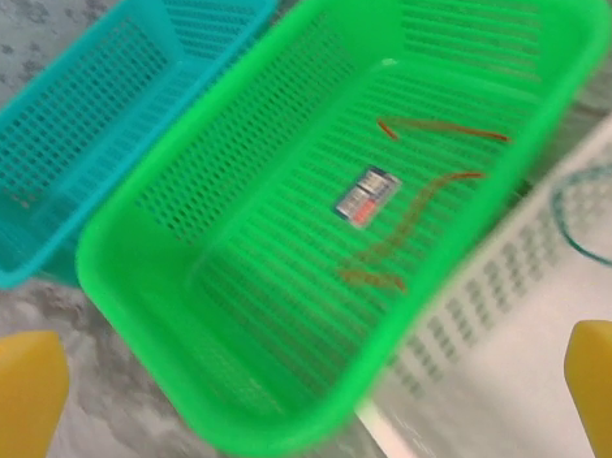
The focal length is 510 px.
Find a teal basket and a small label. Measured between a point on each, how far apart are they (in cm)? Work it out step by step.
Teal basket: at (12, 199), depth ~ 56.8 cm
Small label: at (376, 186), depth ~ 42.3 cm
Gap across the image ~ 39.1 cm
Depth gap = 56.8 - 42.3 = 14.5 cm
Distance = sqrt(gap across the image**2 + depth gap**2) = sqrt(39.1**2 + 14.5**2) = 41.7 cm
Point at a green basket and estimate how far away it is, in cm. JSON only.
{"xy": [220, 251], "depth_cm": 44.3}
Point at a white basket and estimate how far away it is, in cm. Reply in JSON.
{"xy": [472, 394], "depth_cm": 30.2}
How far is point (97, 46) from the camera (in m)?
0.607
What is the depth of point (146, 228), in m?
0.410
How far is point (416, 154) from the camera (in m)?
0.430
